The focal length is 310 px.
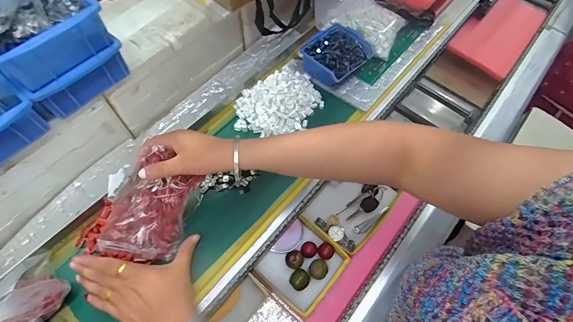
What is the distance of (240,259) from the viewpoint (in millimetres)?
432

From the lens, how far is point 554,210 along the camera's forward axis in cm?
21.7

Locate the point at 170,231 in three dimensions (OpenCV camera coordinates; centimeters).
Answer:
(-15.5, 9.4, 41.6)

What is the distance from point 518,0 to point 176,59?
86.9 centimetres

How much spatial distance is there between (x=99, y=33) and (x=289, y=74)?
0.299 metres

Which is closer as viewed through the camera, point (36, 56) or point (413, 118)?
point (36, 56)

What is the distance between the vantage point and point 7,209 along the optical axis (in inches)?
18.02

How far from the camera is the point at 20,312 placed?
1.132ft

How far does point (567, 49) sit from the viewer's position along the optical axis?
1007 millimetres

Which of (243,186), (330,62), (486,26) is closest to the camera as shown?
(243,186)

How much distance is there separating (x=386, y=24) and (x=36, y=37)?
1.758ft

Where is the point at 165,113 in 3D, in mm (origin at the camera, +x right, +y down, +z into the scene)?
(-230, -90, 591)

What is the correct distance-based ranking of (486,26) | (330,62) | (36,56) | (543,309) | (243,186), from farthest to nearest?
(486,26) → (330,62) → (243,186) → (36,56) → (543,309)

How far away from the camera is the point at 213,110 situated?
21.40 inches

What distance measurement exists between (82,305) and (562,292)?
0.481m

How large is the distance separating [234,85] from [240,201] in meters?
0.272

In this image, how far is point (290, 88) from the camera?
0.529m

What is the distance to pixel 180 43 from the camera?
1.734 feet

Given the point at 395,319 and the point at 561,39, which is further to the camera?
the point at 561,39

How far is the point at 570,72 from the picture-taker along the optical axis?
0.982 metres

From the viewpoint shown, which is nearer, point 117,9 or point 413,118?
point 117,9

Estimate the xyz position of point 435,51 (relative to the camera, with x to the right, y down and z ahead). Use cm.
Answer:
(30.8, -22.5, 64.5)

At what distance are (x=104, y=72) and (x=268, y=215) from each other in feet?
1.007
